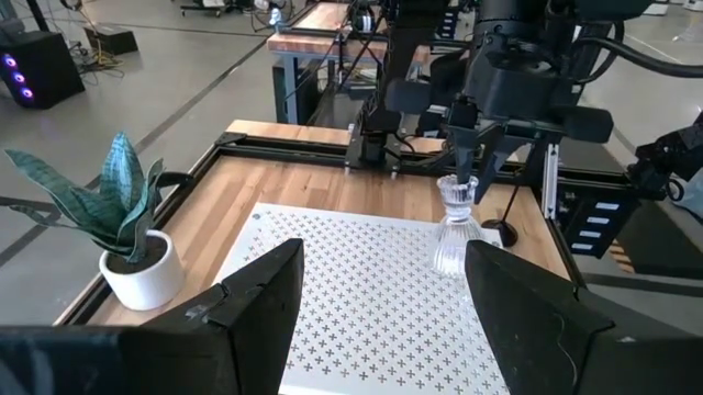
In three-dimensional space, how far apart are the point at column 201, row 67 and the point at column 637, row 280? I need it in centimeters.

Around 401.8 centimeters.

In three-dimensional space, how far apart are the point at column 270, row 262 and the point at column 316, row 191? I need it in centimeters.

Around 67.6 centimeters.

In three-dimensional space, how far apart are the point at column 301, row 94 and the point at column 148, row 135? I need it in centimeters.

Around 133.6 centimeters.

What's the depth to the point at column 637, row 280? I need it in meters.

It's 1.735 meters away.

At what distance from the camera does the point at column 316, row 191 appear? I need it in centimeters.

It's roughly 75.9 centimeters from the lens.

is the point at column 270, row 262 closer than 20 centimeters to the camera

Yes

